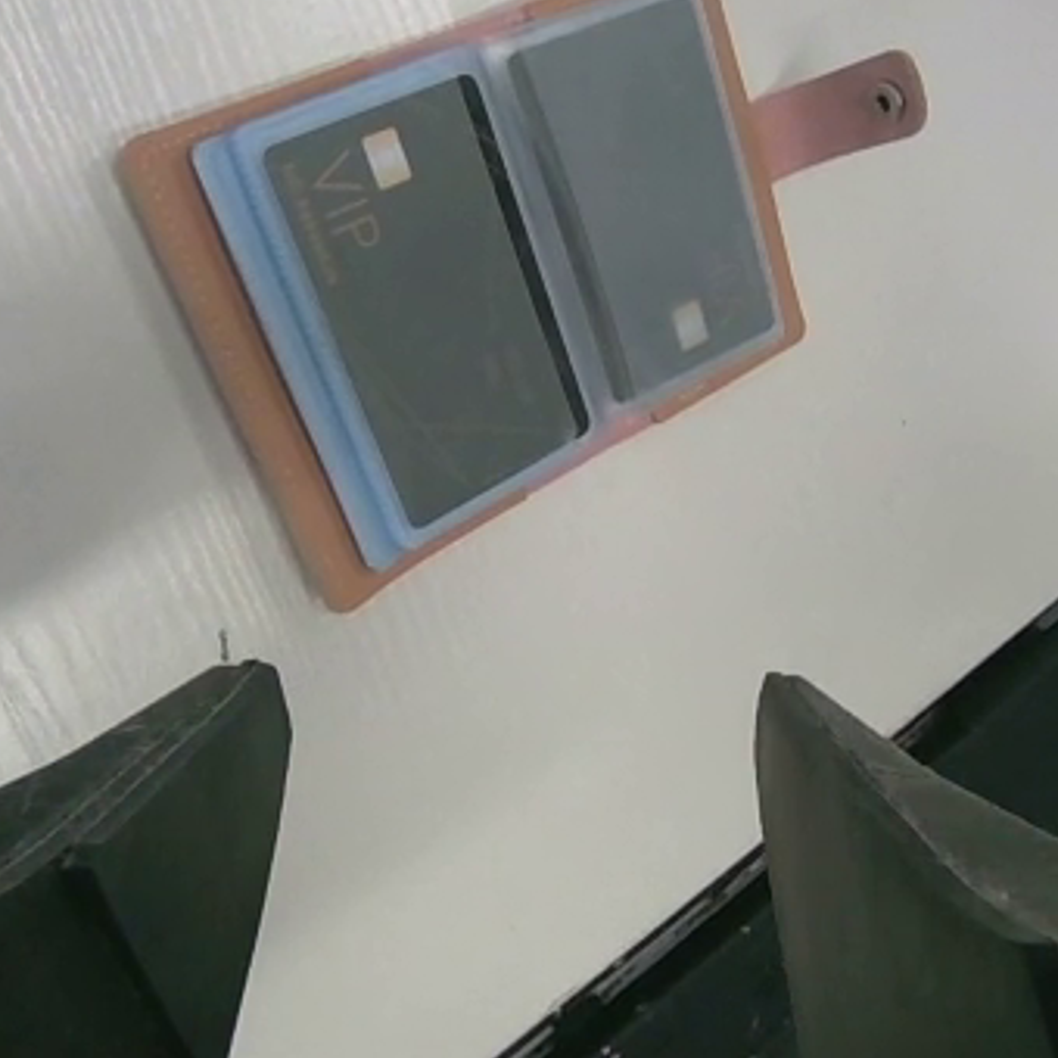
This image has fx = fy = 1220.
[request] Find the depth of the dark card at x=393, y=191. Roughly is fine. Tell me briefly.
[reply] I'd estimate 0.25 m.
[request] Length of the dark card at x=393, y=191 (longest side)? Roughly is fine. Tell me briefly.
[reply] Roughly 0.08 m.
